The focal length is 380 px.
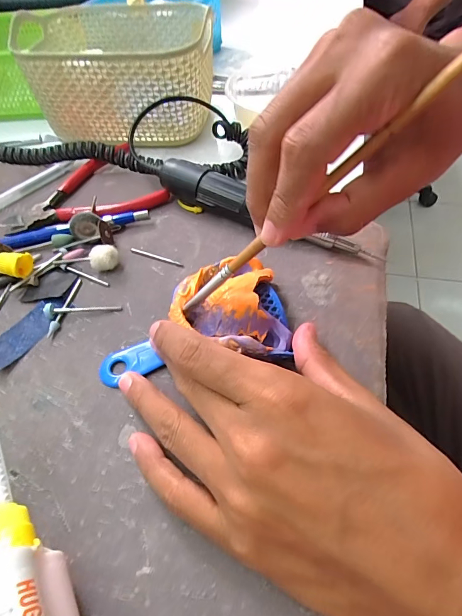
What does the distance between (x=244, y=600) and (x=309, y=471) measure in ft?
0.21

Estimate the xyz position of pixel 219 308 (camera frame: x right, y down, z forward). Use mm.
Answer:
(-6, 0, 210)

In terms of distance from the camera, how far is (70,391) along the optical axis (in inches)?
8.26

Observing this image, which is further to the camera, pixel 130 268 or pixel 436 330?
pixel 436 330

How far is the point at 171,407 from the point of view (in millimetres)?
177

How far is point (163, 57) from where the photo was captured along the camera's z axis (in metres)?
0.29

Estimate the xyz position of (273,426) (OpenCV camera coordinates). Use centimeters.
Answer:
(1.5, 4.3, 14.1)

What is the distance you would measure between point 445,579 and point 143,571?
4.42 inches

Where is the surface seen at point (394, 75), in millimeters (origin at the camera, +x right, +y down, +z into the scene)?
(57, -82, 135)

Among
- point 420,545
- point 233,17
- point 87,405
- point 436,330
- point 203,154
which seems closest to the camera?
point 420,545

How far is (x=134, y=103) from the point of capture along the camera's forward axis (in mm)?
319

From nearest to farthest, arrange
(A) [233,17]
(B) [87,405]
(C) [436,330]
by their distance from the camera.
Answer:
(B) [87,405] < (C) [436,330] < (A) [233,17]

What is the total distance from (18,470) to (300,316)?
172mm

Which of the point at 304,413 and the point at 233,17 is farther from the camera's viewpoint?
the point at 233,17

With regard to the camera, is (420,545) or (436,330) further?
(436,330)

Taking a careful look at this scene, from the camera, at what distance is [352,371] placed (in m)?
0.21

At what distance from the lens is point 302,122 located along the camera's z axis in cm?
14.2

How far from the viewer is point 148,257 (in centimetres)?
27.1

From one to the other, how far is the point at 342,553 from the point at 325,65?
180 mm

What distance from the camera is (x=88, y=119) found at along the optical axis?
33.6cm

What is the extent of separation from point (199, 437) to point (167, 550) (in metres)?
0.05

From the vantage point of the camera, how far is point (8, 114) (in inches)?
15.70

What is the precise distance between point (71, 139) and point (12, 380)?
0.25m
